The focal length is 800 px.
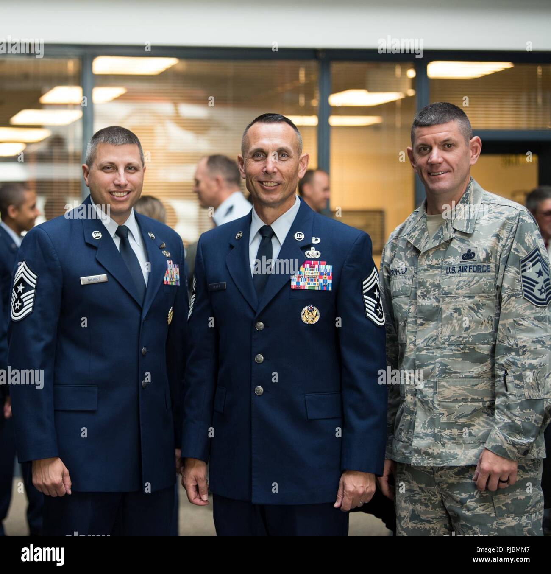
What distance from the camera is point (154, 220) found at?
3303 mm

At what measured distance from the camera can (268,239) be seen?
9.21 feet

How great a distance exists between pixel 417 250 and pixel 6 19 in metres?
4.08

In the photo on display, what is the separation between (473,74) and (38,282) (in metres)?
4.47

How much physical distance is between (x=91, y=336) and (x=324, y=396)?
2.82 ft

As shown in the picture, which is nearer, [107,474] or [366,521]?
[107,474]

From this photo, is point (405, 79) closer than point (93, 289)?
No

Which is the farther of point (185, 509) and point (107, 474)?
point (185, 509)

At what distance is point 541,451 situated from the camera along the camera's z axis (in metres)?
2.66

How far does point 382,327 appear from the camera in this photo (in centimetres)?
273

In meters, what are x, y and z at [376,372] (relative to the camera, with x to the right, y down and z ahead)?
(0.34, 0.28, 2.69)

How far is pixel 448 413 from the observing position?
273cm

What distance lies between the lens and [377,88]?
6227mm

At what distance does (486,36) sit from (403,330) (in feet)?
13.0

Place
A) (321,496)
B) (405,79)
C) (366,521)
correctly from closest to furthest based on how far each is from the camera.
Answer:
(321,496) < (366,521) < (405,79)

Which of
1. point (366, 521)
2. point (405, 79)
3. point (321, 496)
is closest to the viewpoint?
point (321, 496)

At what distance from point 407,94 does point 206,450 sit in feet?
13.7

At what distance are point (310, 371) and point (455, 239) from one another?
68 cm

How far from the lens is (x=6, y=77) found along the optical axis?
6.07m

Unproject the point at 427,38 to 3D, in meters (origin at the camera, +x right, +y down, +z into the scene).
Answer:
(1.13, -1.85, 6.01)

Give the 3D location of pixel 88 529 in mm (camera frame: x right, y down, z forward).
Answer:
(-658, 855, 2838)

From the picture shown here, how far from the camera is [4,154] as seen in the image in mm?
6102

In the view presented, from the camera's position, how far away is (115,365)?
9.45ft
